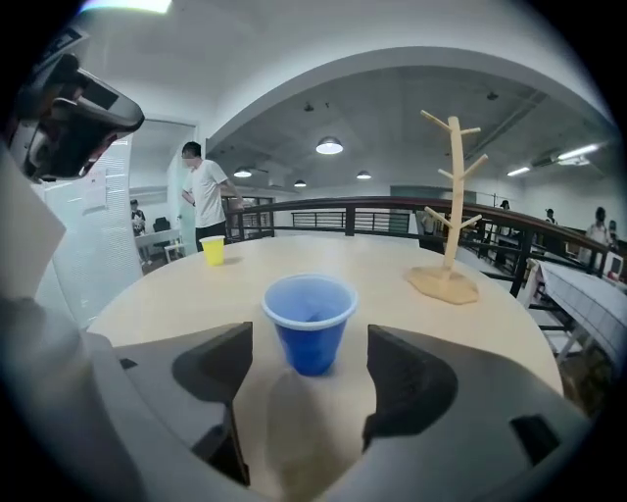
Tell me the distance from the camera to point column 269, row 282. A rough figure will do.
0.29 meters
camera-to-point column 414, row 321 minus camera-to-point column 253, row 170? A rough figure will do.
-3.96 meters
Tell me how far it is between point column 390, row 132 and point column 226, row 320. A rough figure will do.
5.44 meters
